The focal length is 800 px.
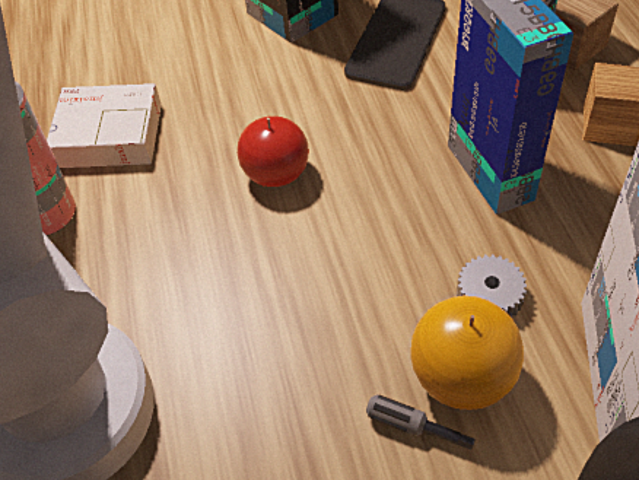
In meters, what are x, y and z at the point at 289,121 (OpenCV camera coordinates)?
(-0.024, -0.098, 0.661)

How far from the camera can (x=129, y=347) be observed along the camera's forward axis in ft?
1.833

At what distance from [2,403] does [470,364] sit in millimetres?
272

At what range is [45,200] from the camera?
637mm

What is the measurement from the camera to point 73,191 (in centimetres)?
69.6

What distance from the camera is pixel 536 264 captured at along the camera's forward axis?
620mm

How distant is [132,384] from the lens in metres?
0.542

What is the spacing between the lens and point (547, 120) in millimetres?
581

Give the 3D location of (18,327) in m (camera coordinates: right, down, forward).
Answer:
(-0.150, 0.043, 0.408)

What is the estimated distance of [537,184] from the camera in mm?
641

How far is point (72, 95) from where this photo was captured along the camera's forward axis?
2.398 feet
